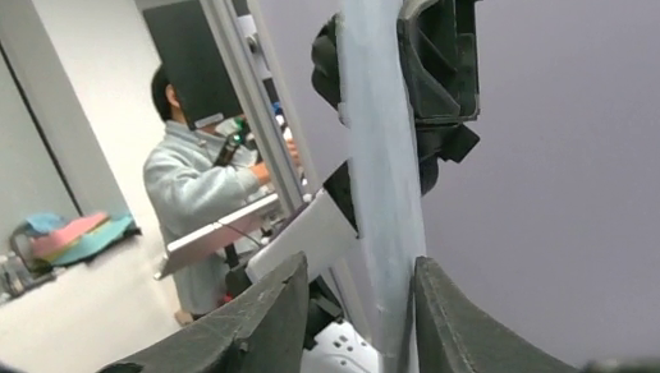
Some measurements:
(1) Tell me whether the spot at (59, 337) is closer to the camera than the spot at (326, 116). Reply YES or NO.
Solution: NO.
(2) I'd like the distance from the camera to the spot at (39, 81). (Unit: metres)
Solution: 3.44 m.
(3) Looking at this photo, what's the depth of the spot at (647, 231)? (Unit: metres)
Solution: 0.66 m.
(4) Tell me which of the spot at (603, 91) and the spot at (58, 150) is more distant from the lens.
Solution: The spot at (58, 150).
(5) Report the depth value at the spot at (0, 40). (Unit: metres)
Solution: 3.43 m.
